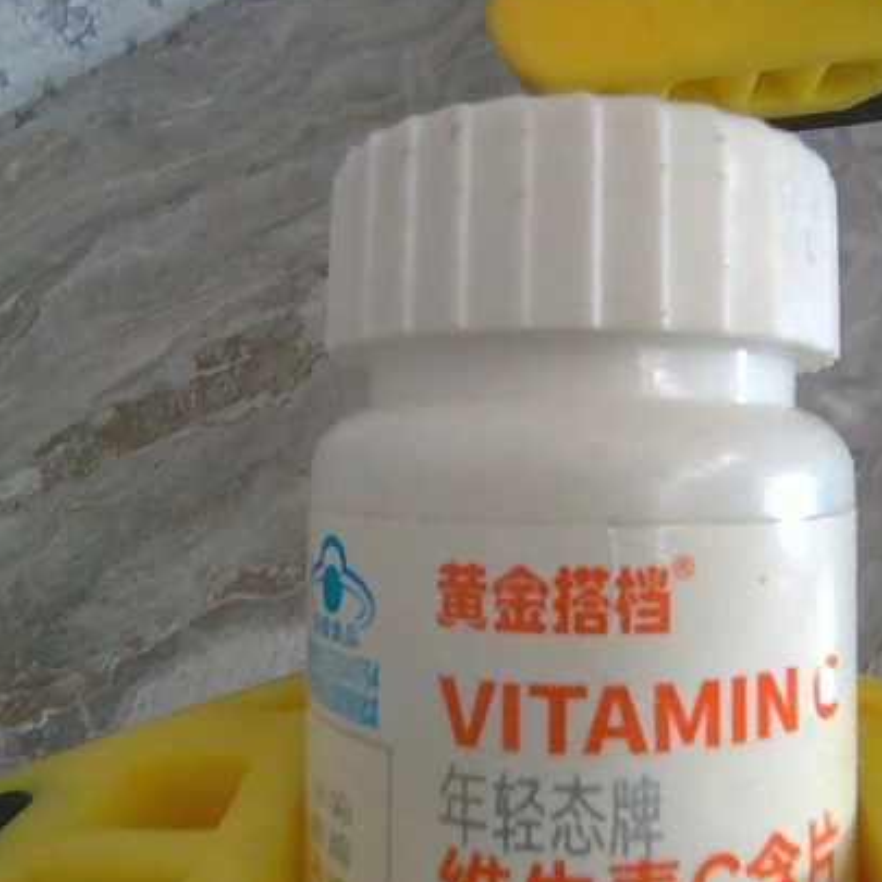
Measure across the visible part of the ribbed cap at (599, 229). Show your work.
Actual size ≈ 3.6 cm
Edges: (334, 222), (835, 236)
Size in pixels = √((835 - 334)² + (236 - 222)²) = 501 px
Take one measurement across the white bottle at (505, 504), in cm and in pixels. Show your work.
Actual size ≈ 3.8 cm
Edges: (312, 504), (852, 504)
Size in pixels = 852 - 312 = 540 px
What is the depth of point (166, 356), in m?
0.37
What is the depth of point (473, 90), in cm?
52.5
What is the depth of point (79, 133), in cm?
46.8
